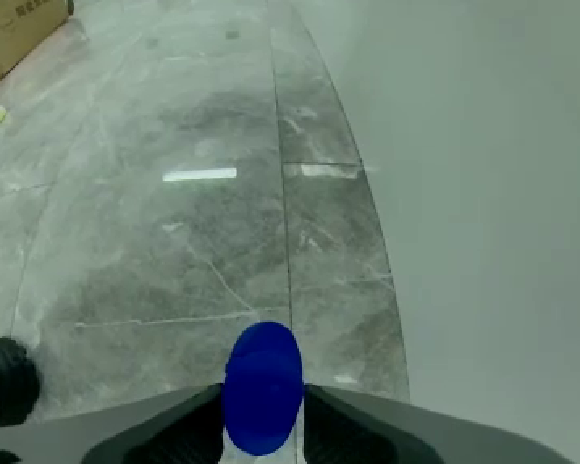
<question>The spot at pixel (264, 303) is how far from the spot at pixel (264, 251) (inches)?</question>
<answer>2.5 in</answer>
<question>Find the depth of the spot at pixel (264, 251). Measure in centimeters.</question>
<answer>29.3 cm</answer>
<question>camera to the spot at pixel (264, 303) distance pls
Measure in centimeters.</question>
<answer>26.4 cm</answer>
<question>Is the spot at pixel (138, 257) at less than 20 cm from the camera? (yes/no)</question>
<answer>No</answer>
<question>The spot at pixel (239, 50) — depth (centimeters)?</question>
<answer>53.3 cm</answer>
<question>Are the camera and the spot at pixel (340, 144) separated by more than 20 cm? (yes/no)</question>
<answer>Yes</answer>
